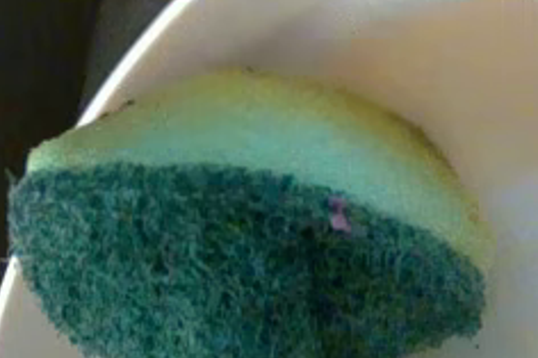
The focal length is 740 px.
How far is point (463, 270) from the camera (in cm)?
8.7
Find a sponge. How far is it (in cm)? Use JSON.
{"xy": [242, 279], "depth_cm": 7.9}
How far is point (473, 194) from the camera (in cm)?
9.4
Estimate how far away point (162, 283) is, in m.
0.080
